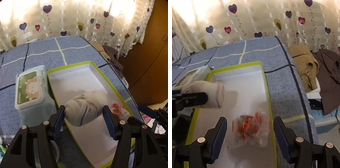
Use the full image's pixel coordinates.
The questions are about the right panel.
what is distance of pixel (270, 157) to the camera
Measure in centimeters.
About 13.6 centimeters
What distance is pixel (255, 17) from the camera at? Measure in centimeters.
About 52.2 centimeters
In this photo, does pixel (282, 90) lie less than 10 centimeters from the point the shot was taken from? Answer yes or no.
No
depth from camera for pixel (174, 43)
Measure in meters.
About 0.648 meters
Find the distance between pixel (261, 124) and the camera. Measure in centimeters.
About 15.9 centimeters
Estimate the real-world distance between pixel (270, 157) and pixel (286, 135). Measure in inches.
About 3.6 inches
